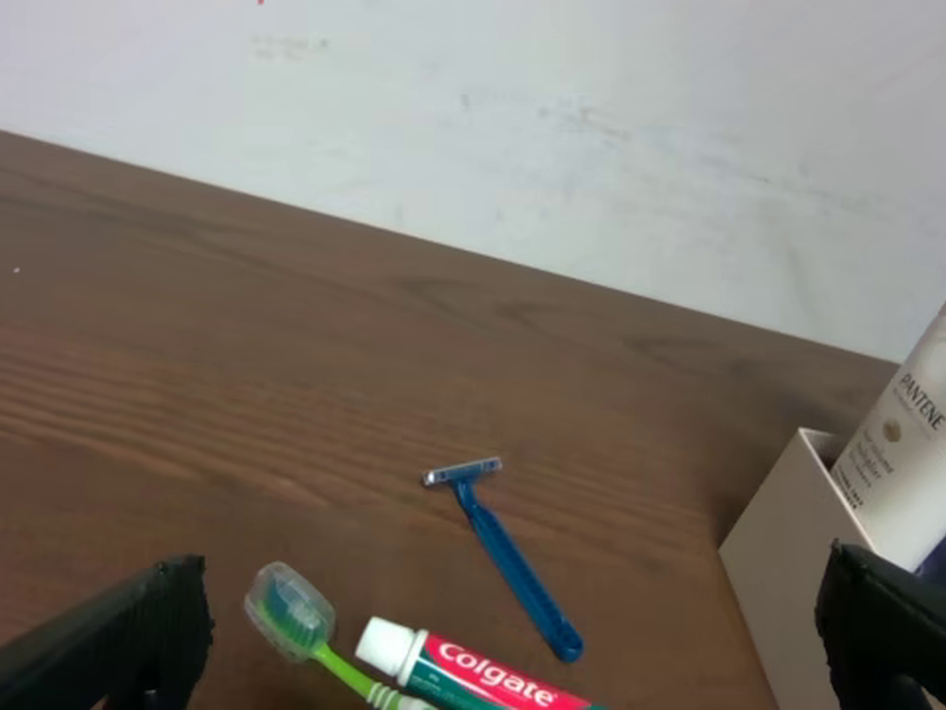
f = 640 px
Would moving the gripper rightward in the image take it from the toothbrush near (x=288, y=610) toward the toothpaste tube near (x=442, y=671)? Yes
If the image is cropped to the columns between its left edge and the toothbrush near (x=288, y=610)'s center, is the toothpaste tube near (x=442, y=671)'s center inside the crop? No
